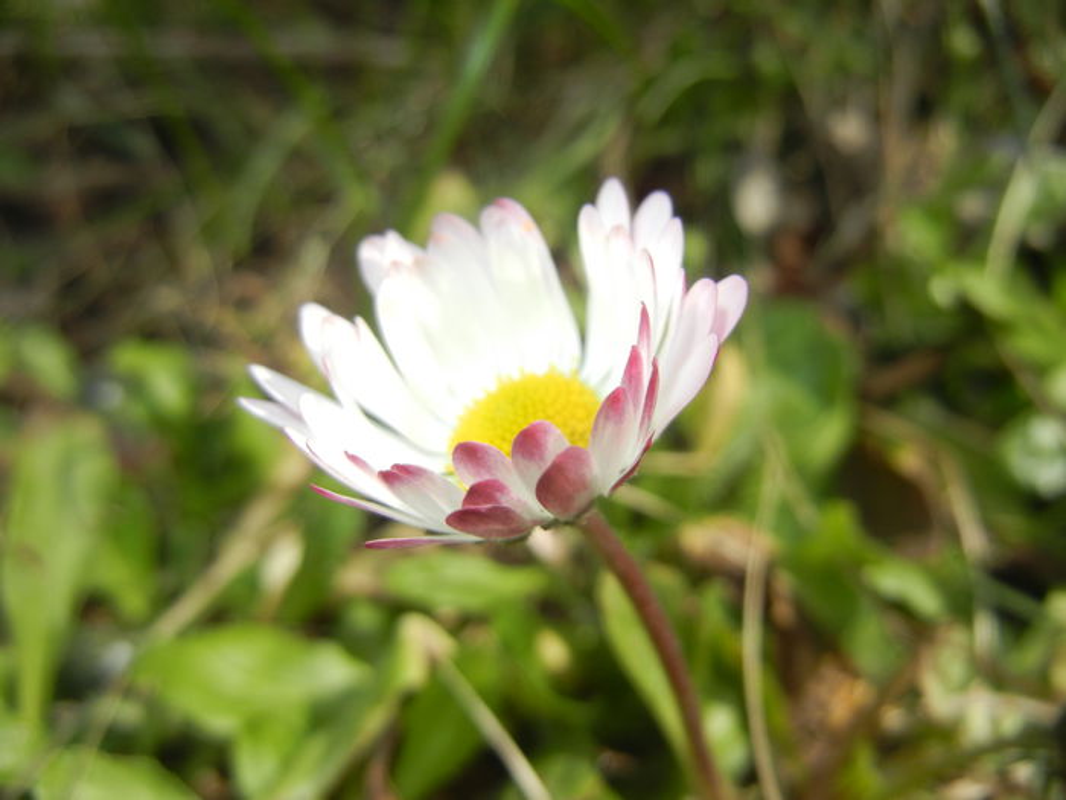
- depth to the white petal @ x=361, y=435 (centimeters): 7
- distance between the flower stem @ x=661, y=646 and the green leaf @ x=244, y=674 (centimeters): 3
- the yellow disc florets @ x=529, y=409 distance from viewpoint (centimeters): 7
